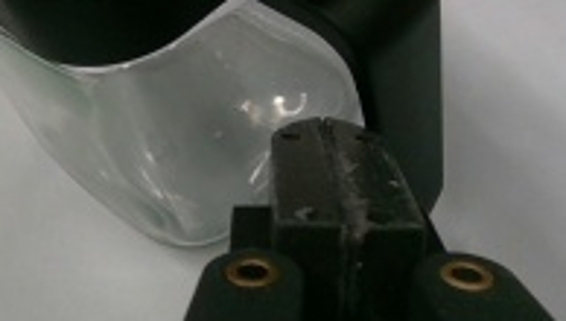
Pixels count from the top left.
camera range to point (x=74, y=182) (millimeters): 163
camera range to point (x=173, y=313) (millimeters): 143
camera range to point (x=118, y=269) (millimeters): 150
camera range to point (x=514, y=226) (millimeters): 146
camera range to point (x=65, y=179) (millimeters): 165
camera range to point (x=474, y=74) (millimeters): 171
